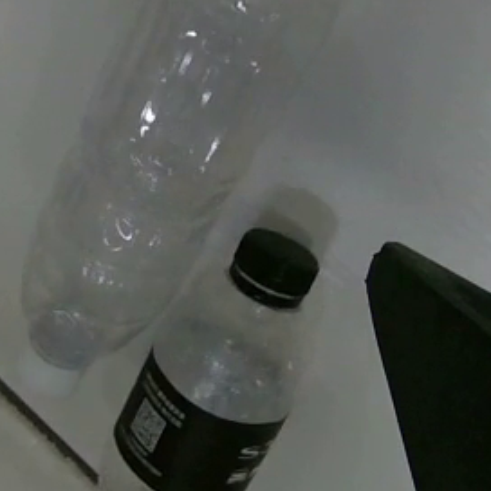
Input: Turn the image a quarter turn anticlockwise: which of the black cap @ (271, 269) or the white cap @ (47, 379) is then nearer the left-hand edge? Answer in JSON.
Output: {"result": "the black cap"}
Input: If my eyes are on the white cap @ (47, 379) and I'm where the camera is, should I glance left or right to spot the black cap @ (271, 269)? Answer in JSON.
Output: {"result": "right"}
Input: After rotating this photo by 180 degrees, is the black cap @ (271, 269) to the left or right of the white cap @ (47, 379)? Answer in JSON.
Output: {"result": "left"}
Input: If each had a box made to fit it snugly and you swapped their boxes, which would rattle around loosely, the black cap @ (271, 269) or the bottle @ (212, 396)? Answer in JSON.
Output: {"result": "the black cap"}
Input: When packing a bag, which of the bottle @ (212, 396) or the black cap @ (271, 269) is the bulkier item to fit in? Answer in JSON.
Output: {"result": "the bottle"}
